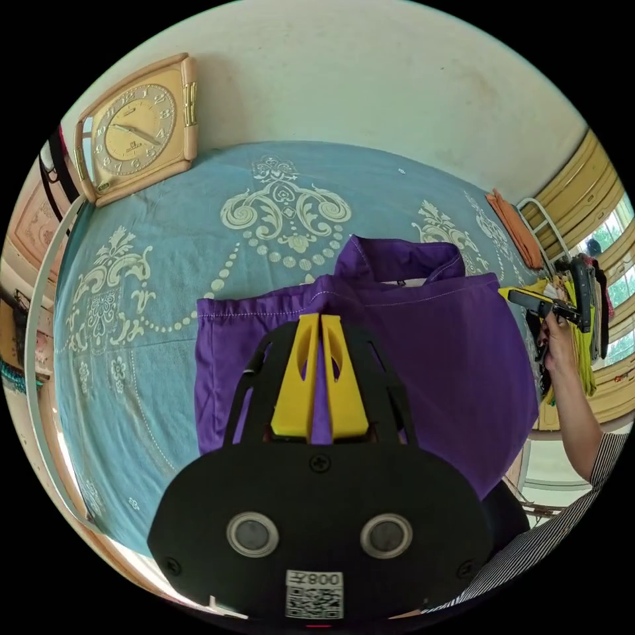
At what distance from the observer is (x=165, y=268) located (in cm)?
28.2

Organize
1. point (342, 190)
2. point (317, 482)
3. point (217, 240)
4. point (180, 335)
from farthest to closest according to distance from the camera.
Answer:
point (342, 190), point (217, 240), point (180, 335), point (317, 482)

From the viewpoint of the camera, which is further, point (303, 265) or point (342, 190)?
point (342, 190)

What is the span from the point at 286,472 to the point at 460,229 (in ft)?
2.518

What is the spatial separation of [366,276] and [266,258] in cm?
18.7

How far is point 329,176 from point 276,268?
348mm

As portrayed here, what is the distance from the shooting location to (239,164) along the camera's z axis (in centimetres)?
39.4

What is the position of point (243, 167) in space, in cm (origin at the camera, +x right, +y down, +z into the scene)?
(-22.2, -44.5, 39.1)

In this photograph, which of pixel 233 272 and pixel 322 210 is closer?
pixel 233 272

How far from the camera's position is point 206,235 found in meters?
0.317

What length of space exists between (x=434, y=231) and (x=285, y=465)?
0.617 metres

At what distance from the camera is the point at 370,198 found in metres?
0.430

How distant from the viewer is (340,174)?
44.1cm

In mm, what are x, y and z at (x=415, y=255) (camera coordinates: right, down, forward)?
(208, -148, 360)

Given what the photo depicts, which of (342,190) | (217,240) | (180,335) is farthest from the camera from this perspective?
(342,190)

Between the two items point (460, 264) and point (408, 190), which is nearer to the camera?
point (460, 264)

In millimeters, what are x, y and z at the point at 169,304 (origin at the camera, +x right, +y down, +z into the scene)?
(-271, -33, 267)

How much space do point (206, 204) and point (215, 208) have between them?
0.035 m

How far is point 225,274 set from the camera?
0.302 metres

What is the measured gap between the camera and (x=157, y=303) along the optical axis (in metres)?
0.262

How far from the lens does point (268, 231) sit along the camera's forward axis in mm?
344

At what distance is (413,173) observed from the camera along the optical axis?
539mm

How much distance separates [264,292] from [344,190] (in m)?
0.362
